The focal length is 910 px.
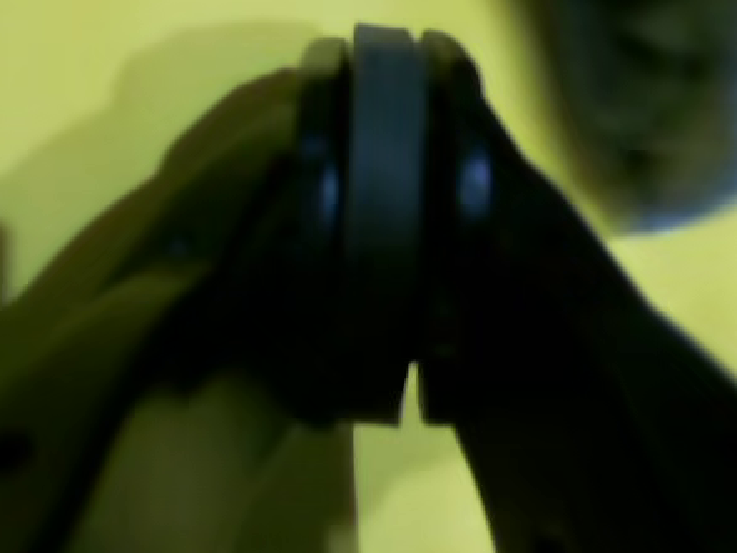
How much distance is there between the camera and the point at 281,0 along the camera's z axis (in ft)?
0.412

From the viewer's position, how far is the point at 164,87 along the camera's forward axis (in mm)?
120

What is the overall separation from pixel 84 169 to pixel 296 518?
0.058 meters

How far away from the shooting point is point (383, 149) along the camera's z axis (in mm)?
97

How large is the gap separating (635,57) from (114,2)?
80mm

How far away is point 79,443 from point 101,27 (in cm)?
6.8

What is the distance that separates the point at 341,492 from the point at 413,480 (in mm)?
12

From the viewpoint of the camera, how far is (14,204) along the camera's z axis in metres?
0.113

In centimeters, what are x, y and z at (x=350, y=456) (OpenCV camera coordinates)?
(-0.3, 2.6, 13.7)

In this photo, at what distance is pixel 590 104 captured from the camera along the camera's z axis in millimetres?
149

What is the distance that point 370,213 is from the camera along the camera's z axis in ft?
0.316

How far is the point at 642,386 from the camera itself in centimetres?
6.9

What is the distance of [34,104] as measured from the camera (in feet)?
0.369

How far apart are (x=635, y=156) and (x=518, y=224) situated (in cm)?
7.0

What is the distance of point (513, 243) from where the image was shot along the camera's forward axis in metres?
0.085

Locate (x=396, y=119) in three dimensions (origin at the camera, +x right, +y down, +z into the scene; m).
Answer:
(0.003, -0.017, 0.098)

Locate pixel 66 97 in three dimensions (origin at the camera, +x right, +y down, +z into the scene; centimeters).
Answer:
(-3.9, -2.3, 11.4)
